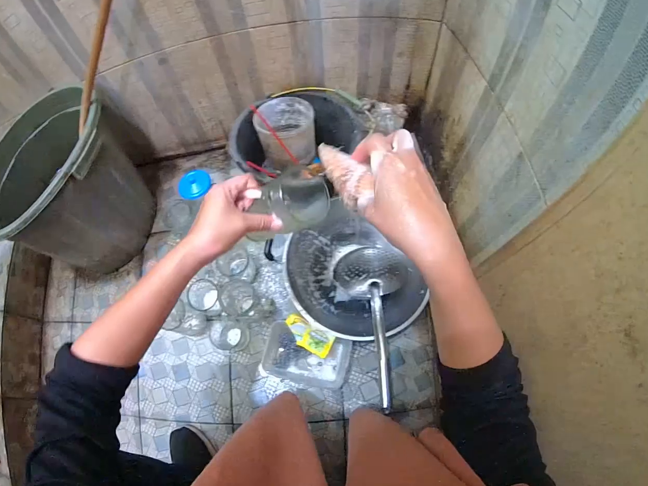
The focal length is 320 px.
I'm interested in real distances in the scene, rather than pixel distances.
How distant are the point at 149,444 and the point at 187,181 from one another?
2.184ft

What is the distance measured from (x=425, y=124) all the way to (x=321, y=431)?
0.815 meters

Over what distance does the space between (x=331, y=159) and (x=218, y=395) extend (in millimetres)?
593

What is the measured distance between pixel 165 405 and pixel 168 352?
13.8 cm

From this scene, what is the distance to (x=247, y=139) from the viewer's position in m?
0.815

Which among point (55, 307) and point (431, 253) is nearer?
point (431, 253)

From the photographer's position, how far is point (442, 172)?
2.524ft

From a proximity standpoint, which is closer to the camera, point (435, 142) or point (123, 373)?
point (123, 373)

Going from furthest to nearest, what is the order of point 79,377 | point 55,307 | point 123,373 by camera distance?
point 55,307 > point 123,373 > point 79,377

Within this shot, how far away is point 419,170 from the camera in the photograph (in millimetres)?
263

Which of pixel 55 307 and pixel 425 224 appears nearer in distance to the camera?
pixel 425 224

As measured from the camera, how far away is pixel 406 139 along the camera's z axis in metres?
0.288

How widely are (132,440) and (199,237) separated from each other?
0.665 metres

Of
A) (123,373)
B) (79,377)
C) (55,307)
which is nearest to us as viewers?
(79,377)

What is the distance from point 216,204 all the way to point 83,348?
21.5cm

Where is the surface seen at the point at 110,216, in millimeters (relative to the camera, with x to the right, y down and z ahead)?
(-459, -63, 581)

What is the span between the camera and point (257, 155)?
2.743 ft

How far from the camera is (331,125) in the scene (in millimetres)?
891

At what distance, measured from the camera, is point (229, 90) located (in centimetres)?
69.4

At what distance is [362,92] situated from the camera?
76.3cm

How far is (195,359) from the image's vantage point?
67.0 cm

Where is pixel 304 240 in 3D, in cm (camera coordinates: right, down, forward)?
(-4.5, -0.6, 72.0)

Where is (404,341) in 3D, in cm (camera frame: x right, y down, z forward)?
(18.8, 22.1, 69.0)
